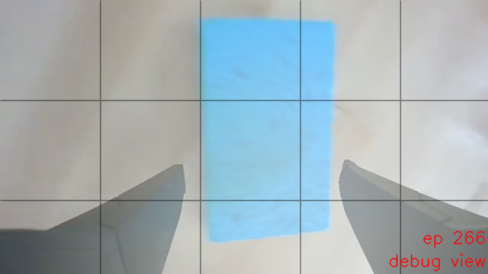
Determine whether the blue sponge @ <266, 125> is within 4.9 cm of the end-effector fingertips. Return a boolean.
True
